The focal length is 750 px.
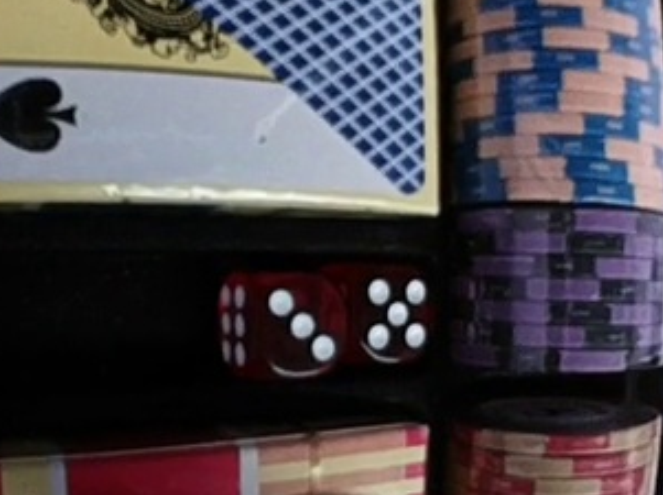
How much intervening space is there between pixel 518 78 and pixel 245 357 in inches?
2.31

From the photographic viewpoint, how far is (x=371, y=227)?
4.57 inches

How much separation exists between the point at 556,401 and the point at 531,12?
61 mm

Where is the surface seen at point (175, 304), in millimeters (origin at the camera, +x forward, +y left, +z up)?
(112, 24, -9)

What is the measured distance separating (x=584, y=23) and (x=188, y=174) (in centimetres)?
6.4

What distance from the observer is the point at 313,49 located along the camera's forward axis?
0.345 ft

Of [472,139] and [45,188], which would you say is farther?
[472,139]

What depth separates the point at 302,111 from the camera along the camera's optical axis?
10.4 cm

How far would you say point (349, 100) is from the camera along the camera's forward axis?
4.21 inches

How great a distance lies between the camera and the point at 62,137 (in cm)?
8.9

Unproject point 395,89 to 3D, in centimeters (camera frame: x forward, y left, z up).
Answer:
(11.1, -1.0, 2.4)

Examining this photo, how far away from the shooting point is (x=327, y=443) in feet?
0.345

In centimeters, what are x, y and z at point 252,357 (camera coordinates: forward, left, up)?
(10.6, 1.1, -1.6)

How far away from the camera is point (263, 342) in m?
0.106

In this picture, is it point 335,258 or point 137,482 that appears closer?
point 137,482

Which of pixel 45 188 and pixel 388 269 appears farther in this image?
pixel 388 269

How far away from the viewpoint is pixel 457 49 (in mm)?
119

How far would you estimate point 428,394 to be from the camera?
0.118 meters

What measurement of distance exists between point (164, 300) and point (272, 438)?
0.090ft

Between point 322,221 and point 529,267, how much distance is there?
32mm

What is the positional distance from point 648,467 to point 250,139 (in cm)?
8.1
